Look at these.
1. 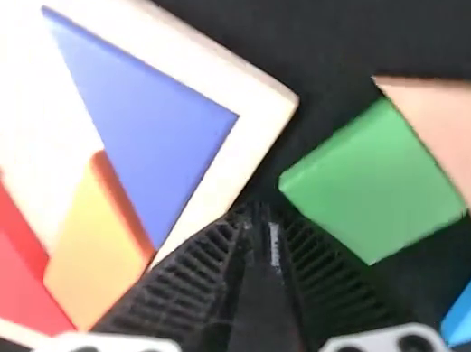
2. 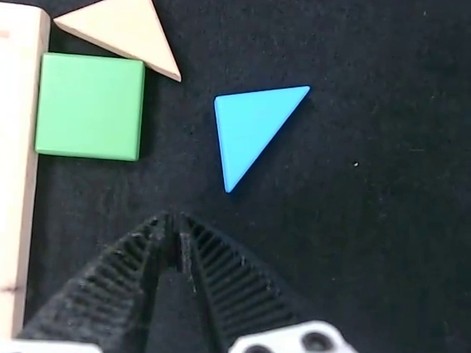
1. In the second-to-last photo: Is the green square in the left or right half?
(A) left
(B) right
B
